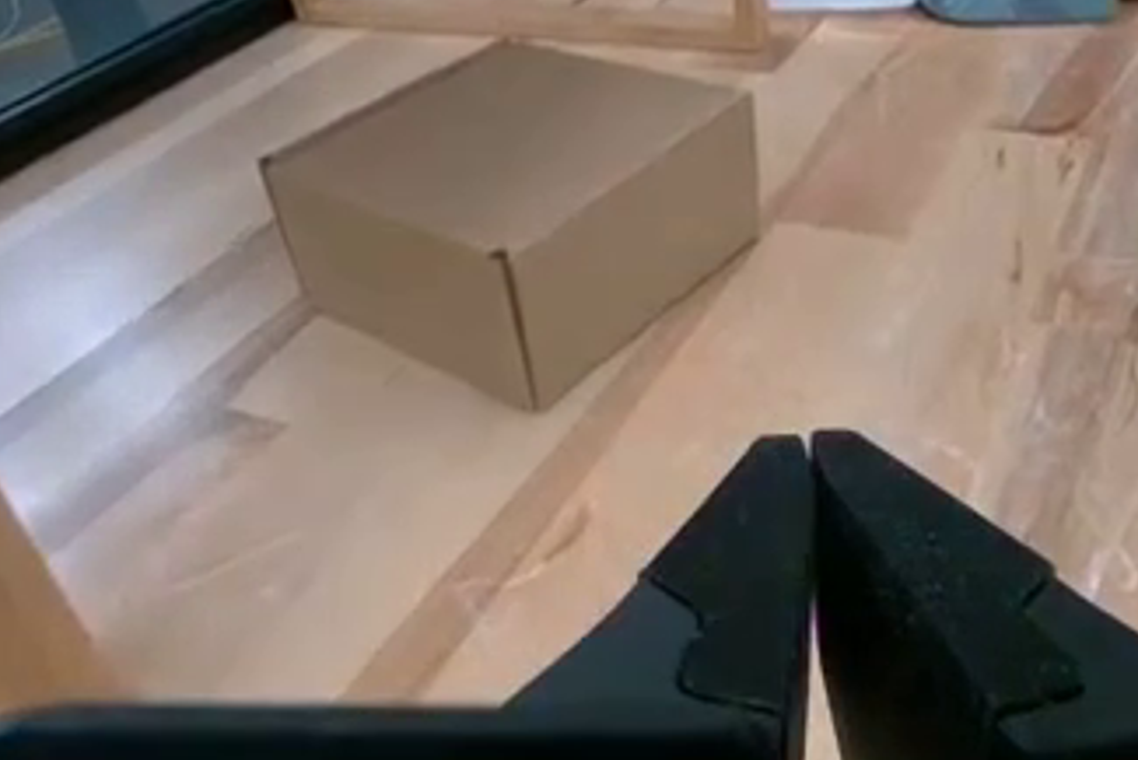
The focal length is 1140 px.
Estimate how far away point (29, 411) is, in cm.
34.5
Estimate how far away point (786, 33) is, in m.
0.527
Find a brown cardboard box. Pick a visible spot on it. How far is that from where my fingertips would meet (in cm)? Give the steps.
Where the fingertips would meet: pixel (781, 500), depth ≈ 11.0 cm
Brown cardboard box: pixel (526, 211), depth ≈ 30.7 cm
Forward = object depth - fingertip depth = 30.7 - 11.0 = 19.7 cm
Right of the fingertips ≈ -5.0 cm
Down from the fingertips ≈ -4.3 cm
Straight-line distance = √(forward² + right² + down²) = √(19.7² + (-5.0)² + (-4.3)²) = 20.8 cm
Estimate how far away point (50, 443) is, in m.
0.333
